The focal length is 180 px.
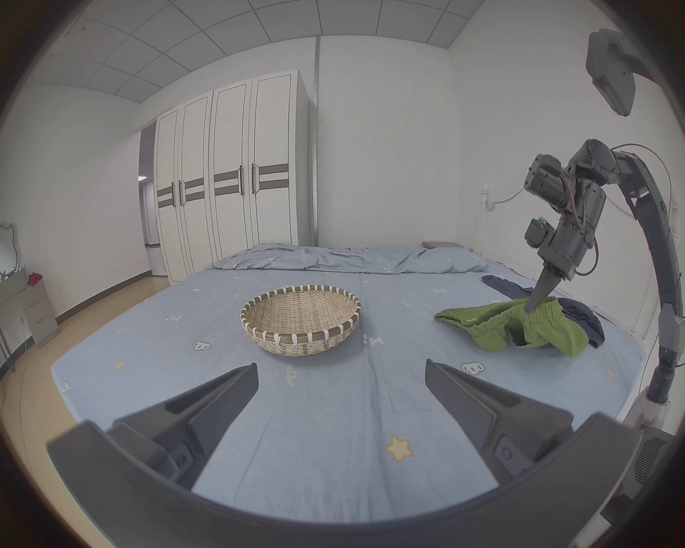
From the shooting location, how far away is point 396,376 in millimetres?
313

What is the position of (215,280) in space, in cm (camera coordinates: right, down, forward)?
(-61.0, 2.8, 78.9)

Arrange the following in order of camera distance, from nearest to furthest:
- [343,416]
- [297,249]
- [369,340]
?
[343,416] < [369,340] < [297,249]

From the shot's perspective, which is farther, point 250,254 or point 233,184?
point 233,184

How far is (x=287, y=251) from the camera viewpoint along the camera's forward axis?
106.8 centimetres

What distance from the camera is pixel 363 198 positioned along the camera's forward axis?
70.45 inches

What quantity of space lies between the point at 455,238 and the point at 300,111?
198.0 centimetres

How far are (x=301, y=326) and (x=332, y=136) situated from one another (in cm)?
188.5

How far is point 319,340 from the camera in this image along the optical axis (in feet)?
1.03

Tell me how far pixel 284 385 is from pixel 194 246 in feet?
5.88

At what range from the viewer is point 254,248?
121.9cm

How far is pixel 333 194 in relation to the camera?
1786mm

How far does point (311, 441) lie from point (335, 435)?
0.04 meters

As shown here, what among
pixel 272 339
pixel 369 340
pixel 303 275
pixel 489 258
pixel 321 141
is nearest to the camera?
pixel 272 339

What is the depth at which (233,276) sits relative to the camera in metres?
0.84

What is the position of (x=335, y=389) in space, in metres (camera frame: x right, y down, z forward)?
(-0.011, 0.199, 0.290)

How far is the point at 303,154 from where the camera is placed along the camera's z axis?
1.44 metres

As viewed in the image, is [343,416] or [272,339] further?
[272,339]

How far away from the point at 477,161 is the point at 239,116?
6.845 ft

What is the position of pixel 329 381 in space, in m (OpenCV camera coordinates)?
(-0.023, 0.193, 0.305)

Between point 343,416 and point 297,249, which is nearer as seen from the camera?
point 343,416

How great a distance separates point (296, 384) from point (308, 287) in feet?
0.98

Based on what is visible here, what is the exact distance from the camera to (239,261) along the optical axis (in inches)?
38.65
